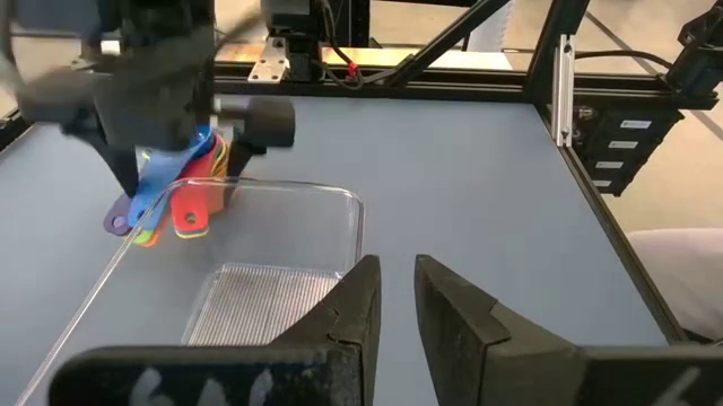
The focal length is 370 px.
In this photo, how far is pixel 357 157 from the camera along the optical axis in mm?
464

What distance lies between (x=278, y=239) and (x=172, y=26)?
17.5 centimetres

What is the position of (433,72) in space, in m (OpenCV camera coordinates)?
(0.110, -0.215, 0.585)

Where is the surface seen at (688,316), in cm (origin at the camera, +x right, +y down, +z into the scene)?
(30.4, 10.3, 34.0)

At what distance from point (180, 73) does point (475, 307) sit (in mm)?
228

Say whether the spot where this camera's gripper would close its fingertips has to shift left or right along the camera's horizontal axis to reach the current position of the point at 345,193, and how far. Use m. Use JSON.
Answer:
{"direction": "left", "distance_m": 0.025}

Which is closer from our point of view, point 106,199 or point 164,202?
point 164,202

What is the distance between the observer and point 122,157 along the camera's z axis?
0.933 feet

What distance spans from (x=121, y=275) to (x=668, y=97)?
73.0 centimetres

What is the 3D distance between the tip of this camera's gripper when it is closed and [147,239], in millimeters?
218

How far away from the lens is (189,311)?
12.19 inches

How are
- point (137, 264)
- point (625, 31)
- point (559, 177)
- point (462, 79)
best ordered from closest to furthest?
point (137, 264) < point (559, 177) < point (462, 79) < point (625, 31)

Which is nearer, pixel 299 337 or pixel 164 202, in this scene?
pixel 299 337

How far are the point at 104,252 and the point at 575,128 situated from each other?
66.1 centimetres

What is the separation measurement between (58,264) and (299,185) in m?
0.26

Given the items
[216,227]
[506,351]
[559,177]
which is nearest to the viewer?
[506,351]

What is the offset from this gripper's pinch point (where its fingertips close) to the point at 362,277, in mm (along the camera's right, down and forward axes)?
(-11, -2, -22)

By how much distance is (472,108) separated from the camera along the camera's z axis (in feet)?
1.80

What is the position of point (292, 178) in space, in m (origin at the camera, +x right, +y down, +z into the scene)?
(-0.086, -0.033, 0.434)

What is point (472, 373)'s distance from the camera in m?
0.06

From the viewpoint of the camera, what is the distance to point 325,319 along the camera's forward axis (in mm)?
67

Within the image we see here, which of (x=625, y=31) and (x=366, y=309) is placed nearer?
(x=366, y=309)

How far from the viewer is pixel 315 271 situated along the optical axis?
0.34 m

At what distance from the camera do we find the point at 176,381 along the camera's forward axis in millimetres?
36

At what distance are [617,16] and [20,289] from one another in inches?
156.59

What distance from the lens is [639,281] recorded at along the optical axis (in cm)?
34.3

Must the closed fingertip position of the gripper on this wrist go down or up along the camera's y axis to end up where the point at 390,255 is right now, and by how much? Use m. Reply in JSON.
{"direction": "down", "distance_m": 0.029}
